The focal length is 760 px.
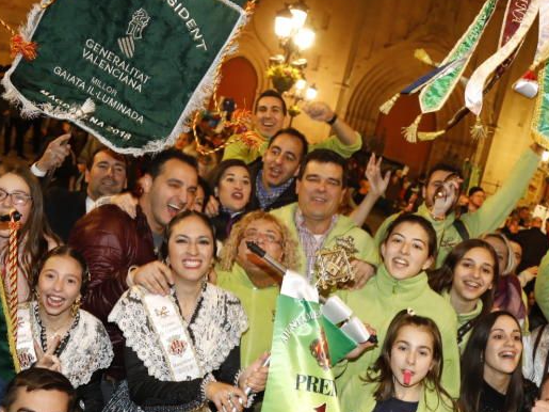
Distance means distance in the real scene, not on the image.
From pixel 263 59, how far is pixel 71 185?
17330 millimetres

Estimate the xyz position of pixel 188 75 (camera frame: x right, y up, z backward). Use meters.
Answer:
(-0.51, 0.78, -4.71)

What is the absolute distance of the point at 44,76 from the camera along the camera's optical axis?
4.49 m

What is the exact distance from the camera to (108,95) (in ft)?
15.1

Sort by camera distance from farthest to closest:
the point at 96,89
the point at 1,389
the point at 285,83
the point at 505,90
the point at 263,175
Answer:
1. the point at 505,90
2. the point at 285,83
3. the point at 263,175
4. the point at 96,89
5. the point at 1,389

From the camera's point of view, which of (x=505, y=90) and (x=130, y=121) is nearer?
(x=130, y=121)

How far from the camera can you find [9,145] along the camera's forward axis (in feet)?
50.2

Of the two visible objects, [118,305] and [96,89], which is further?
[96,89]

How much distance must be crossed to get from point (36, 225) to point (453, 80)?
2.37m

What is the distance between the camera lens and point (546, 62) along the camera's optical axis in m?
4.10

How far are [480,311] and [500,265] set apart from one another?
1120 millimetres

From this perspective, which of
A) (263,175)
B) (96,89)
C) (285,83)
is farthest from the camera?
(285,83)

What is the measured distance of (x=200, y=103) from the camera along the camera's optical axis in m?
4.75

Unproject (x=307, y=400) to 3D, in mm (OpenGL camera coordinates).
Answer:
(132, -775, -3004)

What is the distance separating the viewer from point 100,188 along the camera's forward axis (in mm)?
5414

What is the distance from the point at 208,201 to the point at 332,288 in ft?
4.79

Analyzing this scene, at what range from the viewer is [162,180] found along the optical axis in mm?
4554

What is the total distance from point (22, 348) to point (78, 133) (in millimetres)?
7988

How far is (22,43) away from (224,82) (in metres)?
24.5

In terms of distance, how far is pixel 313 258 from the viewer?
4.74 metres

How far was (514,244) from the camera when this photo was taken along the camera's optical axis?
713 cm

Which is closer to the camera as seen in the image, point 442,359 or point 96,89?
point 442,359

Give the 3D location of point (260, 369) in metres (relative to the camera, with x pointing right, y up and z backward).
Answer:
(-0.06, -0.70, -3.24)
